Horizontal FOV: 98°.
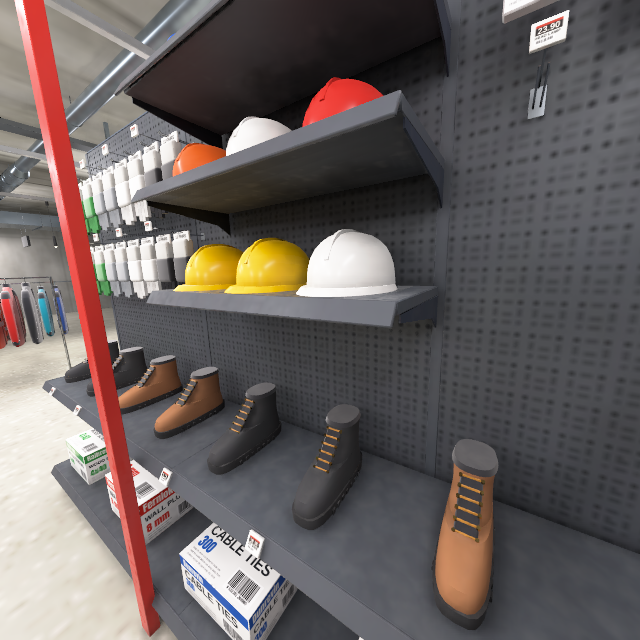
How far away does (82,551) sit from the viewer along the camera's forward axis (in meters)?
1.336

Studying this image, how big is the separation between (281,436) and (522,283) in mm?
892

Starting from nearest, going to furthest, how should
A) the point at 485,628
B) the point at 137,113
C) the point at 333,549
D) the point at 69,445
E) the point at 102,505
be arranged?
the point at 485,628 → the point at 333,549 → the point at 102,505 → the point at 69,445 → the point at 137,113

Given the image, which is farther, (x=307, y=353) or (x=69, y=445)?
(x=69, y=445)

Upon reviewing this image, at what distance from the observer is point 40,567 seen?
1.269m

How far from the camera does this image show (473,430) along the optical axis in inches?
28.80

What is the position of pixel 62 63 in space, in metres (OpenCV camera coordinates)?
(-2.215, -2.206, 2.370)

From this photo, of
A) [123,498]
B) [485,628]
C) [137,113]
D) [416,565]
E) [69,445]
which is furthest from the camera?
[137,113]

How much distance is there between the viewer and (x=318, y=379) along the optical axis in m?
0.996

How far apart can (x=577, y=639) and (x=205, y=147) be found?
1333 millimetres

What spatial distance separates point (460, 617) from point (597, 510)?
414mm

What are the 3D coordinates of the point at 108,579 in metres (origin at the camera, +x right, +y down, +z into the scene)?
(-0.929, 1.140, 1.210)

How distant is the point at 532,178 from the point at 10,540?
260.5 centimetres

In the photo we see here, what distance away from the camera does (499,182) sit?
609 mm

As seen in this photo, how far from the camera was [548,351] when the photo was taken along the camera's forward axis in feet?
2.013

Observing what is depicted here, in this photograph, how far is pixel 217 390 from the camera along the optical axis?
121.9 centimetres

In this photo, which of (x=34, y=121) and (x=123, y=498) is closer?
(x=123, y=498)

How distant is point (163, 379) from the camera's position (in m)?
1.356

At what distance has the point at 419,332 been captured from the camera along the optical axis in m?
0.765

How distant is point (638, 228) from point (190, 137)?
4.671ft

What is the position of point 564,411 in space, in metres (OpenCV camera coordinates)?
(0.547, 0.205, 0.617)

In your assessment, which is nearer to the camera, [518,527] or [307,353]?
[518,527]

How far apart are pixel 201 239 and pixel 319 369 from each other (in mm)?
785
